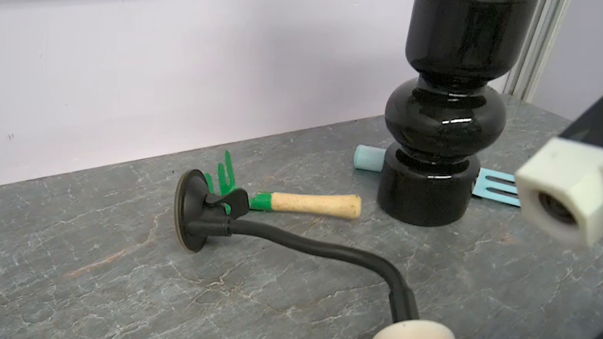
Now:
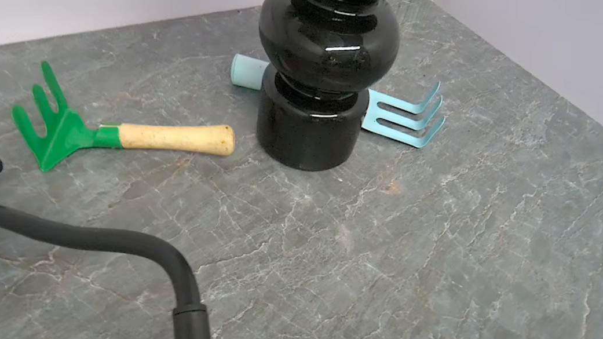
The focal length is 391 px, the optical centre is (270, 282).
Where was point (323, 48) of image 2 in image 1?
[440, 121]
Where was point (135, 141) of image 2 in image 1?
[283, 204]
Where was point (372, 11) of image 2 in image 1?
[481, 93]
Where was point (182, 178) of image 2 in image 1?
[317, 231]
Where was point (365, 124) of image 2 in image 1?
[476, 191]
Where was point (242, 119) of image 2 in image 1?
[364, 191]
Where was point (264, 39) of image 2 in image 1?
[389, 123]
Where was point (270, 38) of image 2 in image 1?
[394, 121]
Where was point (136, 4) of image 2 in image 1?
[277, 120]
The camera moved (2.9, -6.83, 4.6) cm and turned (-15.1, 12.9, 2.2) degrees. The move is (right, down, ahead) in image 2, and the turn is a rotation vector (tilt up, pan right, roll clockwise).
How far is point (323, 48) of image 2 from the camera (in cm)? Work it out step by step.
In image 1: (440, 121)
Lens distortion: small, but non-square pixels can throw off triangulation
Depth ≈ 26.4 cm
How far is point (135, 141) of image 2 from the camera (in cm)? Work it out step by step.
In image 1: (283, 204)
Lens distortion: small, but non-square pixels can throw off triangulation
Depth ≈ 30.8 cm
